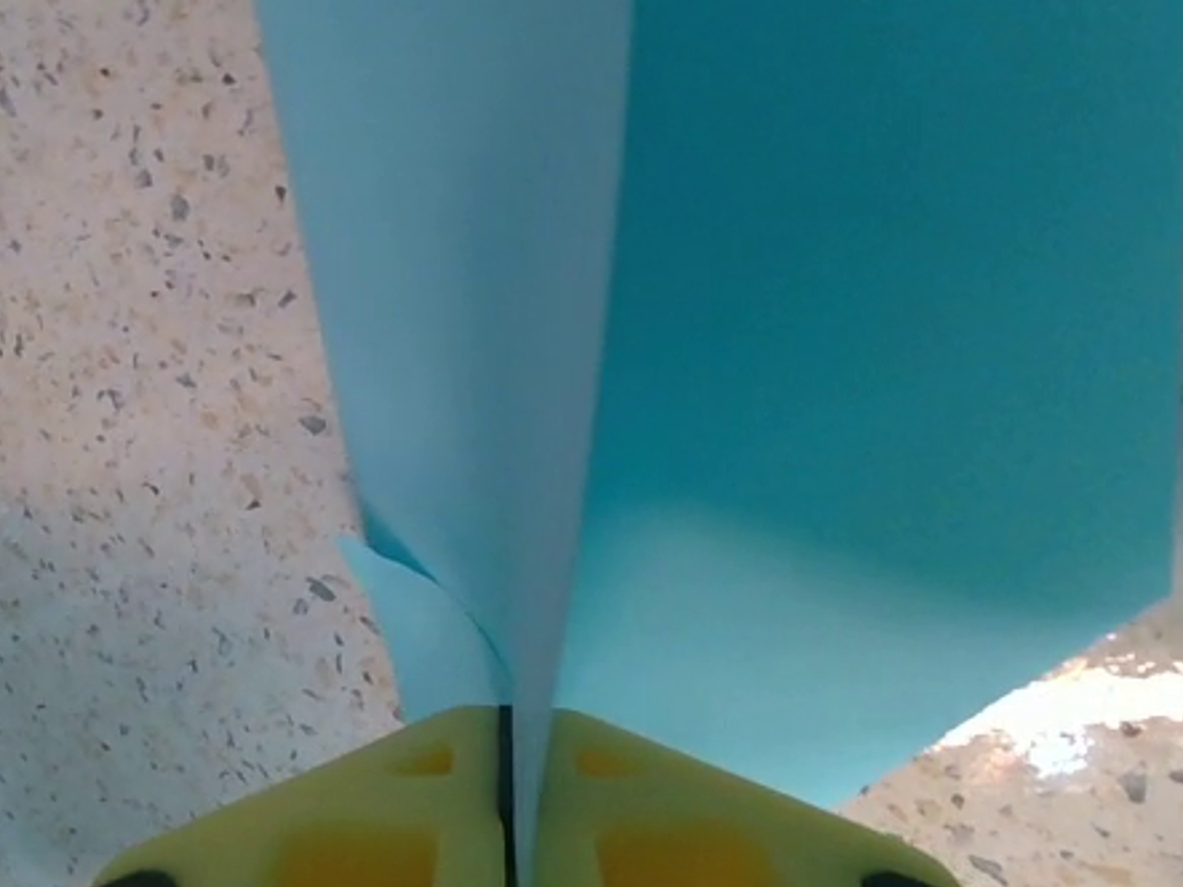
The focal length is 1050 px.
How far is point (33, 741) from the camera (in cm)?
21.0
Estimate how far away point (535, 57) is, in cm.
11.1
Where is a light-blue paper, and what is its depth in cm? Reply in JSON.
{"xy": [743, 204], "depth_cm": 10.1}
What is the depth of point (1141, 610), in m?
0.10
